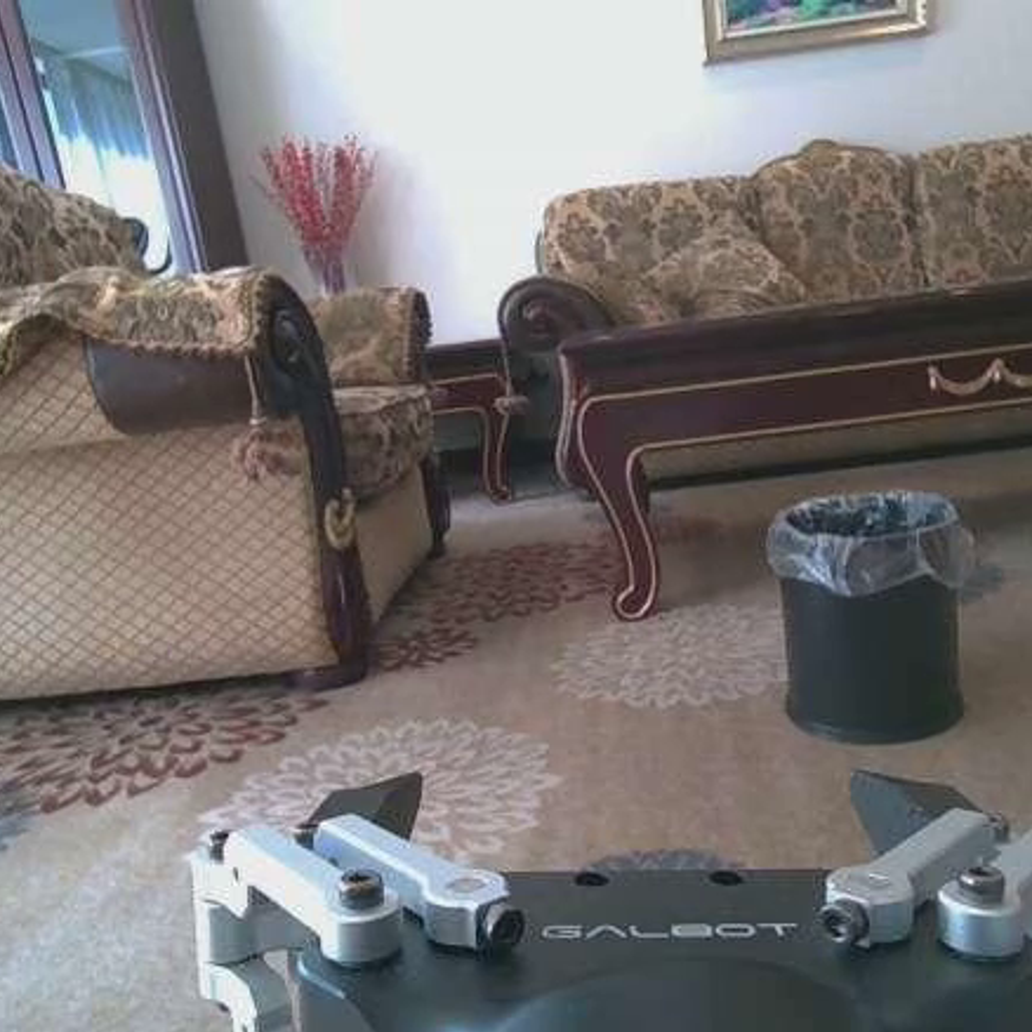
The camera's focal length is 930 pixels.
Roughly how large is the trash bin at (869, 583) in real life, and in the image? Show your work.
True size ~ 31.2 cm
Endpoints: (869, 495), (869, 741)
Size in pixels = 741 - 495 = 246 px
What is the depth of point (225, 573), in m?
1.477
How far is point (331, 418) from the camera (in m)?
1.530
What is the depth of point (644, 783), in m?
1.123
